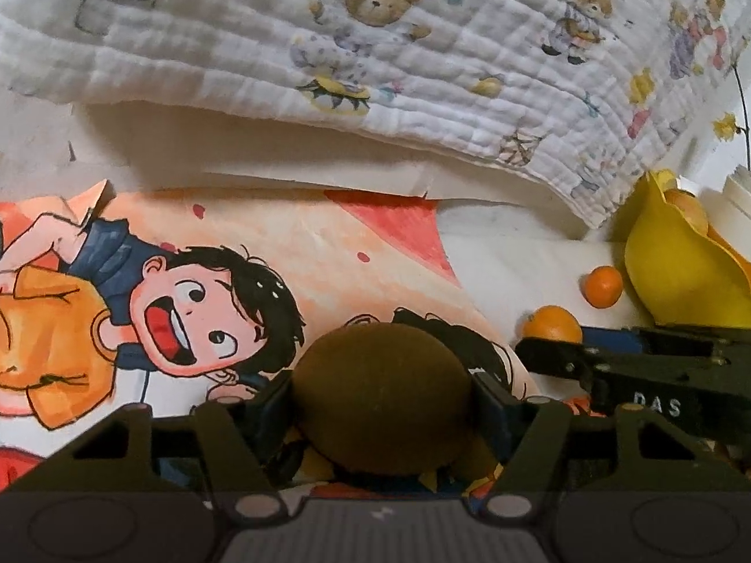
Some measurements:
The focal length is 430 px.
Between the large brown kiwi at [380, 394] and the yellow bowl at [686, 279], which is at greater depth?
The yellow bowl, by depth.
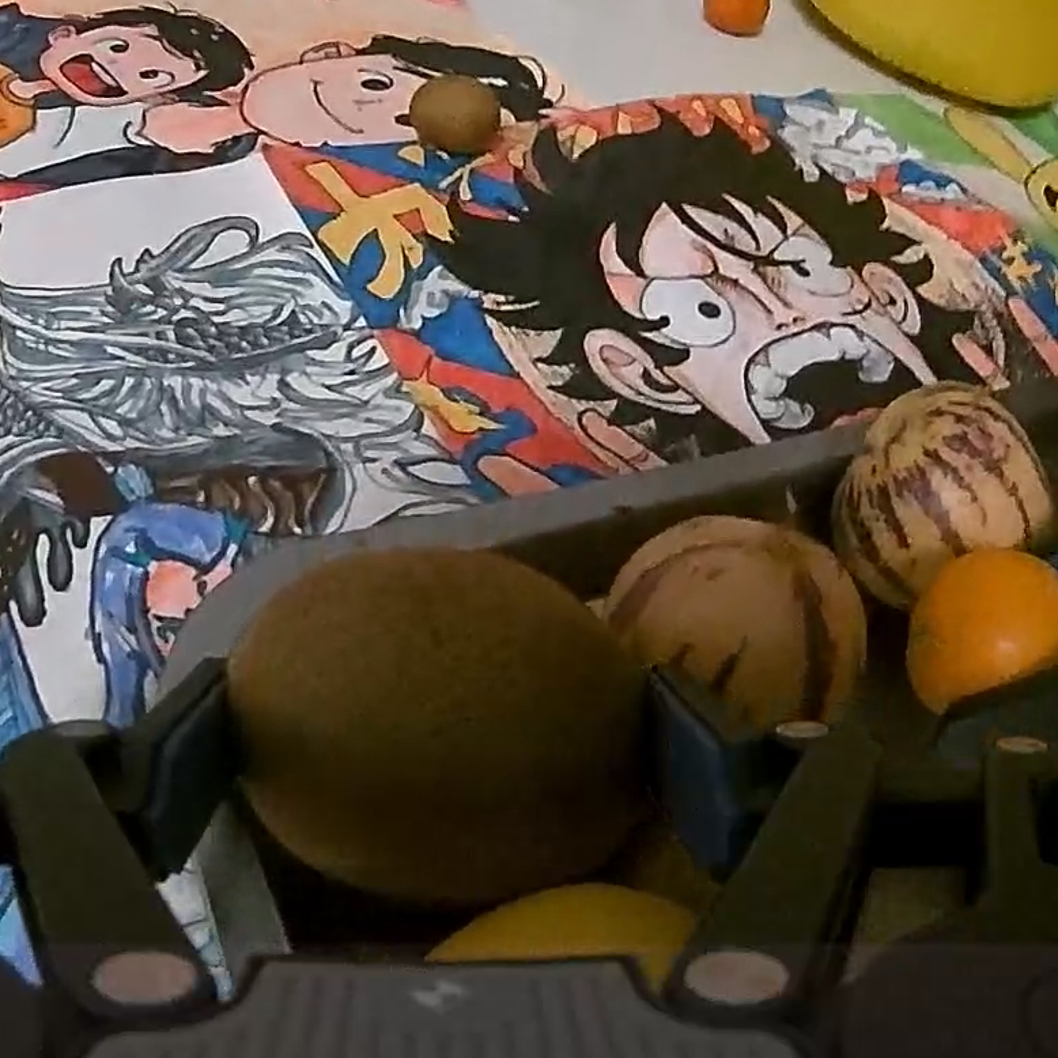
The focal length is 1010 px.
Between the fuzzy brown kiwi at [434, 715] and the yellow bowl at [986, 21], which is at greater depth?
The yellow bowl, by depth.
